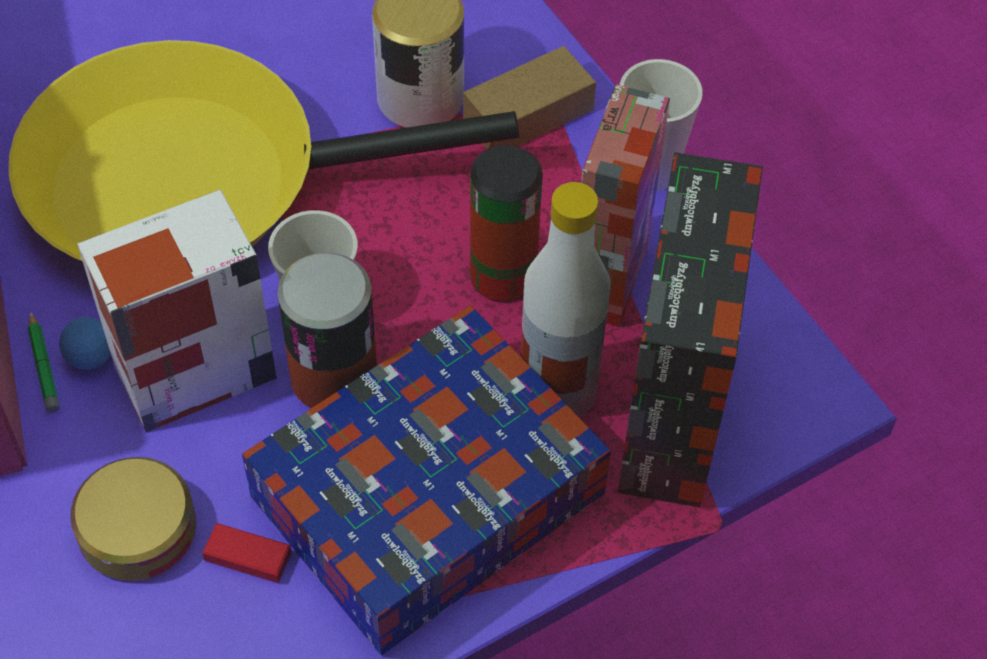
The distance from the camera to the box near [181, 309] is 3.9 ft.
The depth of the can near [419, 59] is 4.6 ft.
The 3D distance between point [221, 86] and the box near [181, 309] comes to 1.1 ft.
